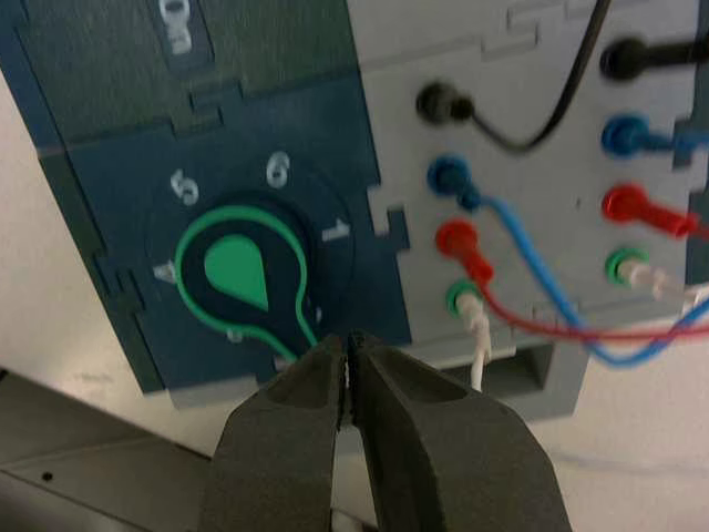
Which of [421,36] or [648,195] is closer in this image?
[421,36]

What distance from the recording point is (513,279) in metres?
0.17

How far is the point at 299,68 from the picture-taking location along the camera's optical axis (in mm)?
144

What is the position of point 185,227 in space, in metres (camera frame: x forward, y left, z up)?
(0.160, 0.059, 0.013)

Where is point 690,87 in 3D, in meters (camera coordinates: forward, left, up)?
(0.151, -0.103, 0.055)

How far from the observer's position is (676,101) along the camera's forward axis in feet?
0.50

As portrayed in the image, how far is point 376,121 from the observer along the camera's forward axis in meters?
0.15

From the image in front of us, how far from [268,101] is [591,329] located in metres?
0.14

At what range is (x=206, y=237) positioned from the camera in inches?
5.56

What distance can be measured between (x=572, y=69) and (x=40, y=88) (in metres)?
0.17

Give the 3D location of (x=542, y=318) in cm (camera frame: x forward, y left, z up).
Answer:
(17.9, -6.9, -1.9)

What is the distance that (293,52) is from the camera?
14.2 cm

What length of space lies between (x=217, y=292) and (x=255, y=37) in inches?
3.12

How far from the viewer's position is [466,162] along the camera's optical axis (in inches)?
6.17

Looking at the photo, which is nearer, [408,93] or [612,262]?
[408,93]

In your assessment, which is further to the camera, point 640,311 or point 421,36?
point 640,311

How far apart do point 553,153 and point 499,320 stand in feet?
0.20

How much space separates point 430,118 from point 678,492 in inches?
13.30

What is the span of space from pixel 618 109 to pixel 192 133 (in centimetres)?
13.6

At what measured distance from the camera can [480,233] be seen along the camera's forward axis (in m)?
0.17

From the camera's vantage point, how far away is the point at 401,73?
0.480 ft
